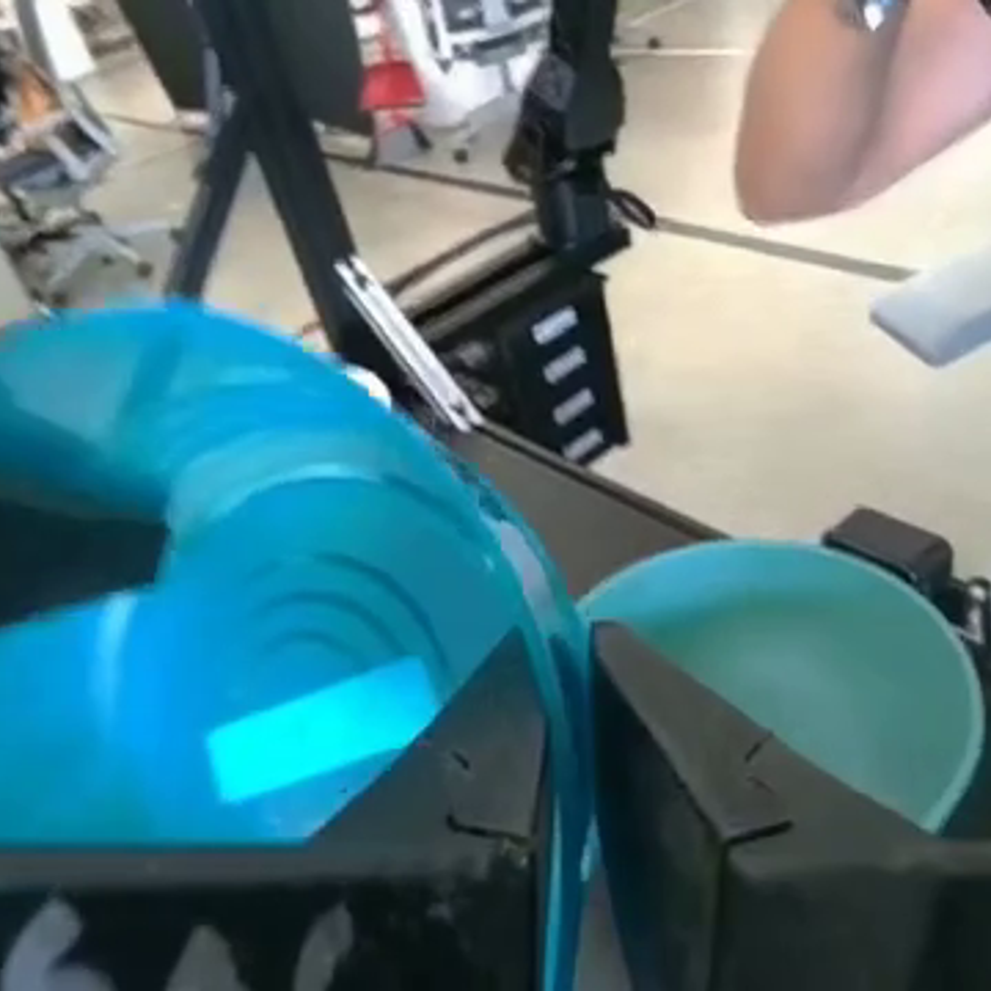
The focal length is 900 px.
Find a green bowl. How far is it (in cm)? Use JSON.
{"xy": [783, 620], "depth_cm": 36.5}
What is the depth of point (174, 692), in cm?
15.2
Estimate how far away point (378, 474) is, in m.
0.132
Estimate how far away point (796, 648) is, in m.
0.361
